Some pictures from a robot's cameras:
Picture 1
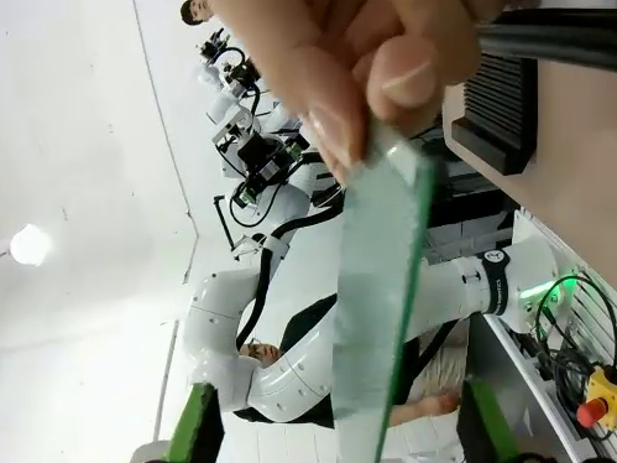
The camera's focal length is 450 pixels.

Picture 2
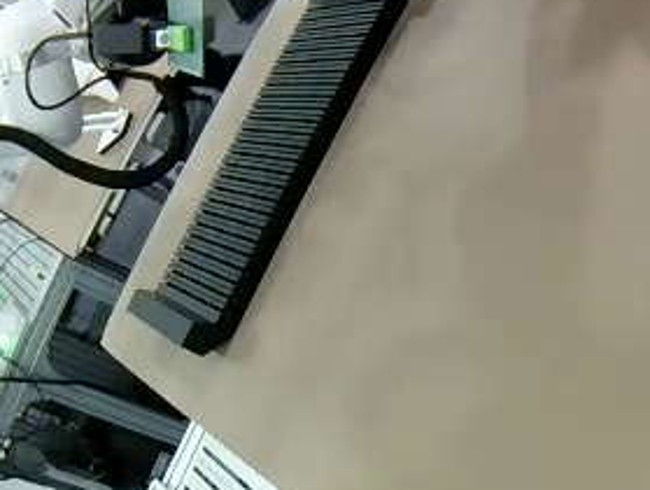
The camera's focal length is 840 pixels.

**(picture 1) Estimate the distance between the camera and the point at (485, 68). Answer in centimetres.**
about 56 cm

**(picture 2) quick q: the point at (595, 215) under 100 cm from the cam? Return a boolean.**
true

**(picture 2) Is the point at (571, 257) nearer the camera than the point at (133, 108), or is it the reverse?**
the point at (571, 257)

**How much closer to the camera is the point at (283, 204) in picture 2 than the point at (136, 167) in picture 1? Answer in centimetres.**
353 cm

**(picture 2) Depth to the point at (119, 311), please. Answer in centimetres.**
about 111 cm

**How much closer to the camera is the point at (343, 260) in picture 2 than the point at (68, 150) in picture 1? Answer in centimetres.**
341 cm

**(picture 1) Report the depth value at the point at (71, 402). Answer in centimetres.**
about 297 cm

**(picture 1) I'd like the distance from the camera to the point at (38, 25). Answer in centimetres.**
about 355 cm

